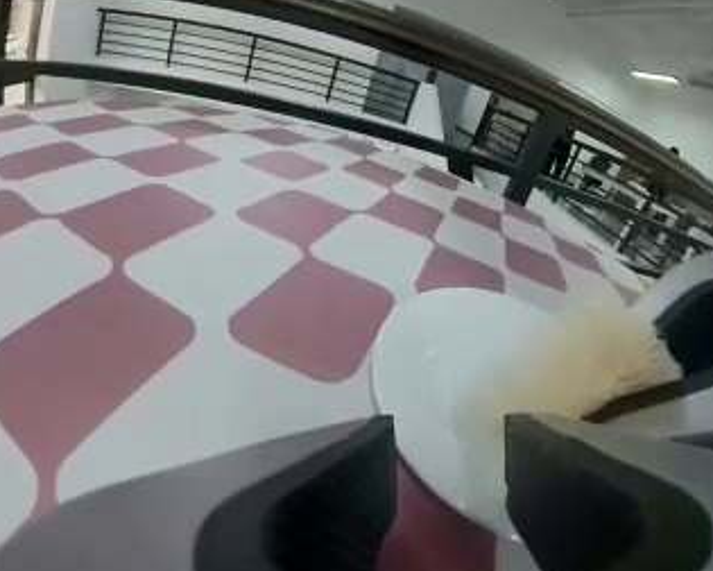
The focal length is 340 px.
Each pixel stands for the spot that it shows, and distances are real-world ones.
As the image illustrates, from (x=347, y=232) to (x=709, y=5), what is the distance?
17.035 ft

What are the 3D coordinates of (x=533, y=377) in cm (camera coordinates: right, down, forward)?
(6.0, 3.4, 10.6)

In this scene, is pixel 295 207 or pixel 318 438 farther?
pixel 295 207

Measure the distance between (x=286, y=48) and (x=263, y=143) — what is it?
6120 millimetres

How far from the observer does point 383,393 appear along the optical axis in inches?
5.75

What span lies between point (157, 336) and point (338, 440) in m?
0.11

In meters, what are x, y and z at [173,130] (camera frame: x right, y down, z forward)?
(-0.215, -0.168, 0.362)

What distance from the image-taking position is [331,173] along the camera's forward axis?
0.36 meters

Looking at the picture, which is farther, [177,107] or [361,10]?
[361,10]

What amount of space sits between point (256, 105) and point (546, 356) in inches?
28.62

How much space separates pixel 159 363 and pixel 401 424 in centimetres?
10.0

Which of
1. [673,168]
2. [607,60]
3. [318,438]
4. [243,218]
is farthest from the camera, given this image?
[607,60]

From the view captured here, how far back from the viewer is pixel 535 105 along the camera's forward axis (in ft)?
2.10

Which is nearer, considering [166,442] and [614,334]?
[614,334]

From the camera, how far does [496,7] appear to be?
13.836 ft

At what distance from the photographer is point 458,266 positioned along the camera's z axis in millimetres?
258

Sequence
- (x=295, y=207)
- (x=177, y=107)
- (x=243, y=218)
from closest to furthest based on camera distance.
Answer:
(x=243, y=218) → (x=295, y=207) → (x=177, y=107)

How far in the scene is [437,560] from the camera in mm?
94

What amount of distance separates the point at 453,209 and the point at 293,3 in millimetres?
523

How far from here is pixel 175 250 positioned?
0.20 metres

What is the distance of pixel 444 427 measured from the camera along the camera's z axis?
131 millimetres

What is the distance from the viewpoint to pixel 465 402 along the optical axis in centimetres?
14.3

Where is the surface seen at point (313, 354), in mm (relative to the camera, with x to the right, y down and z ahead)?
(-20, 31, 159)
